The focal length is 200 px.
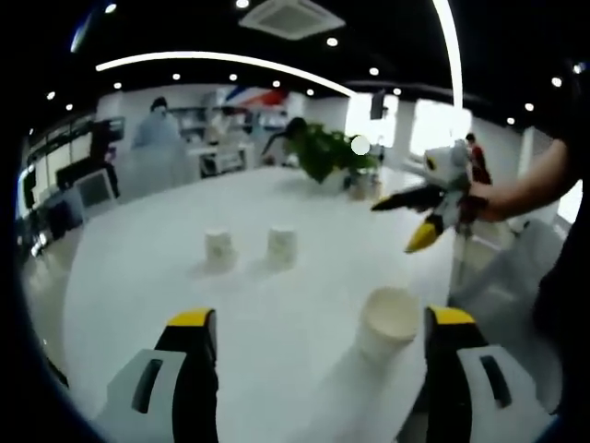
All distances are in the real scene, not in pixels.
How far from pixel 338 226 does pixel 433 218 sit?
0.360 meters

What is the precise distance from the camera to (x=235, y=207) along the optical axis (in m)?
0.651

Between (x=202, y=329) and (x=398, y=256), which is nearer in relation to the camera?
(x=202, y=329)

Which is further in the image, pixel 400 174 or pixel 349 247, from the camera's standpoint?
pixel 400 174

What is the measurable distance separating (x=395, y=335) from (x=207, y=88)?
5731mm

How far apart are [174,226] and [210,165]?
2343 millimetres

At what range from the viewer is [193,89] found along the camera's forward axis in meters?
3.238

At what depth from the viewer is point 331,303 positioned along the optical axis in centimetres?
31.8

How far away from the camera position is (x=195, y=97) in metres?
3.399

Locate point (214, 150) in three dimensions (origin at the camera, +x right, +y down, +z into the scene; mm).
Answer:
(-1431, -1072, 2352)

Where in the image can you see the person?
(553, 184)

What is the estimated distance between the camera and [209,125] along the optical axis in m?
3.933

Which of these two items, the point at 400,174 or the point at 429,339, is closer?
the point at 429,339

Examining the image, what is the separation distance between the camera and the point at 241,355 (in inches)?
8.26

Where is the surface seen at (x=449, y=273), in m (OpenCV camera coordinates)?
(0.333, 0.116, 0.398)

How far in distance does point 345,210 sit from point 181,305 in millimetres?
584

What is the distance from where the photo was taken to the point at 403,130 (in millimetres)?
4554

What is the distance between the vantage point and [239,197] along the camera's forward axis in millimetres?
747
